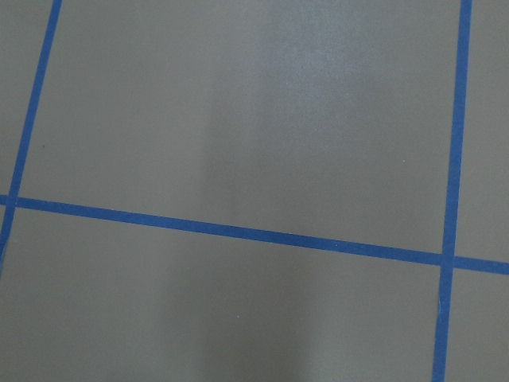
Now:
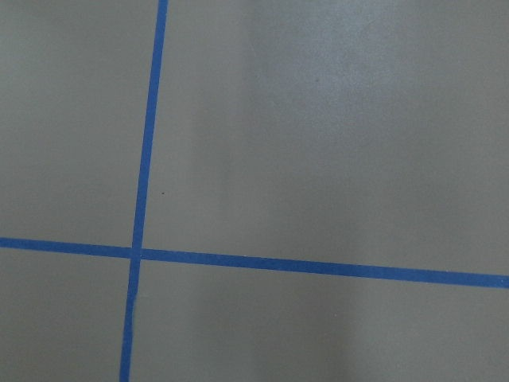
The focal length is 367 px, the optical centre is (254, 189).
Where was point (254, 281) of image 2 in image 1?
[118, 233]
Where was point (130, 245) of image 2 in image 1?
[7, 193]
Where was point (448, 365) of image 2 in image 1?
[282, 318]
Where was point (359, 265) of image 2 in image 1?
[213, 224]
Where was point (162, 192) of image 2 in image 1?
[43, 146]
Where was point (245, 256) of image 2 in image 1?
[112, 210]
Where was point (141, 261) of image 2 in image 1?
[16, 208]
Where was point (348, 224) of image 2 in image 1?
[209, 186]
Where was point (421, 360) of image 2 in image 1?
[258, 312]
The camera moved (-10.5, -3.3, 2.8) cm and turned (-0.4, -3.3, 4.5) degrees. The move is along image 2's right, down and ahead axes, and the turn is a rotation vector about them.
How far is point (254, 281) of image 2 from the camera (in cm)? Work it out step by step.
In image 1: (118, 233)
Lens distortion: small
With the camera's turn undone = (118, 233) rotated by (0.4, 3.3, -4.5) degrees = (145, 239)
Shift in x = 145 - 254 = -109 px
Pixels from centre = 145 - 254 = -109 px
Depth = (focal length × move right - pixels from centre × move ahead) / shift = (367 × (-10.5) - (-109) × 2.8) / (-109) = (-3853.5 - (-305.2)) / (-109) = -3548.3 / (-109) = 32.6 cm
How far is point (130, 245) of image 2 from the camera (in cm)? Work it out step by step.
In image 1: (7, 193)
Lens distortion: small
With the camera's turn undone = (7, 193) rotated by (0.4, 3.3, -4.5) degrees = (38, 208)
Shift in x = 38 - 130 = -92 px
Pixels from centre = 38 - 254 = -216 px
Depth = (focal length × move right - pixels from centre × move ahead) / shift = (367 × (-10.5) - (-216) × 2.8) / (-92) = (-3853.5 - (-604.8)) / (-92) = -3248.7 / (-92) = 35.3 cm
